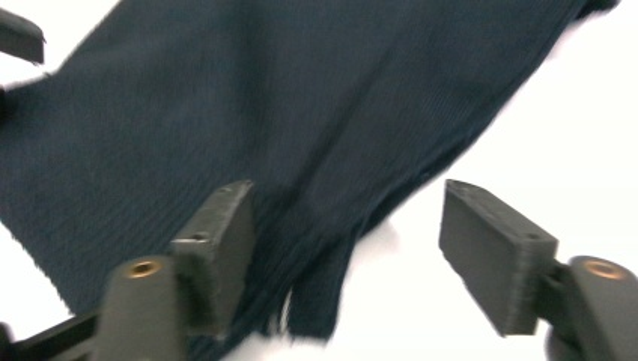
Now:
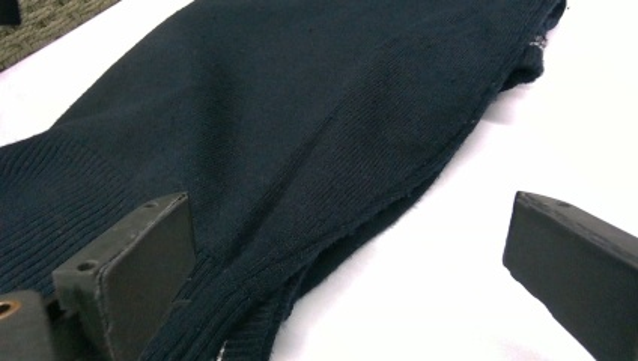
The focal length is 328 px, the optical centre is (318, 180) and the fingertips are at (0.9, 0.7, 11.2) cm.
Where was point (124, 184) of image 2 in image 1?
[154, 123]
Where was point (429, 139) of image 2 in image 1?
[493, 74]
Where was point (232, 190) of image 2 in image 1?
[280, 130]
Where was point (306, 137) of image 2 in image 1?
[359, 73]
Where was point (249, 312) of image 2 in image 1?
[320, 255]
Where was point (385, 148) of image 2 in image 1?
[449, 84]
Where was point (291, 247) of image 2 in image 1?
[358, 188]
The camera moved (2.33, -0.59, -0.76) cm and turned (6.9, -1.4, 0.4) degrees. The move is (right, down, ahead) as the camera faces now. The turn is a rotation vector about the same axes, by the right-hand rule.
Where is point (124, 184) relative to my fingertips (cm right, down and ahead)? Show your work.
Same point in image 1: (154, 123)
Lens distortion: small
Corrected for the turn = (154, 123) rotated by (-6.9, 1.4, -0.4) degrees = (166, 165)
Parallax in x = 166 - 124 = 42 px
Pixels from centre = 166 - 318 = -152 px
Depth = (focal length * move right - pixels from centre * move ahead) / parallax = (328 * 2.33 - (-152) * (-0.76)) / 42 = (764.24 - 115.52) / 42 = 648.72 / 42 = 15.4 cm
Right of the camera = (x - centre x) * depth / focal length = (124 - 318) * 15.4 / 328 = -9.1 cm
Down from the camera = (y - centre y) * depth / focal length = (184 - 180) * 15.4 / 328 = 0.2 cm
From the fingertips = (right, down, depth) - fingertips = (-9.1, 0.2, 15.4) - (0.9, 0.7, 11.2) = (-10.0, -0.5, 4.2) cm
Between the fingers? no
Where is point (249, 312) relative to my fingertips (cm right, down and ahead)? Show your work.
Same point in image 1: (320, 255)
Lens distortion: small
Corrected for the turn = (320, 255) rotated by (-6.9, 1.4, -0.4) degrees = (329, 298)
Parallax in x = 329 - 249 = 80 px
Pixels from centre = 329 - 318 = 11 px
Depth = (focal length * move right - pixels from centre * move ahead) / parallax = (328 * 2.33 - 11 * (-0.76)) / 80 = (764.24 - (-8.36)) / 80 = 772.6 / 80 = 9.7 cm
Right of the camera = (x - centre x) * depth / focal length = (249 - 318) * 9.7 / 328 = -2.0 cm
Down from the camera = (y - centre y) * depth / focal length = (312 - 180) * 9.7 / 328 = 3.9 cm
From the fingertips = (right, down, depth) - fingertips = (-2.0, 3.9, 9.7) - (0.9, 0.7, 11.2) = (-2.9, 3.2, -1.5) cm
Between the fingers? no
